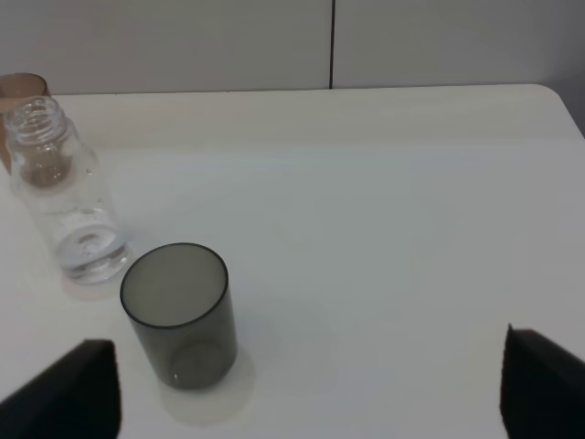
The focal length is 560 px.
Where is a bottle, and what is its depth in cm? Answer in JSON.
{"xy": [63, 210], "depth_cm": 42.1}
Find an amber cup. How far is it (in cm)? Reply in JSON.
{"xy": [23, 87], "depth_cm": 53.3}
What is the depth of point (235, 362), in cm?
40.5
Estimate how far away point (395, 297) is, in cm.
44.5
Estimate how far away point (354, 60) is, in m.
0.654
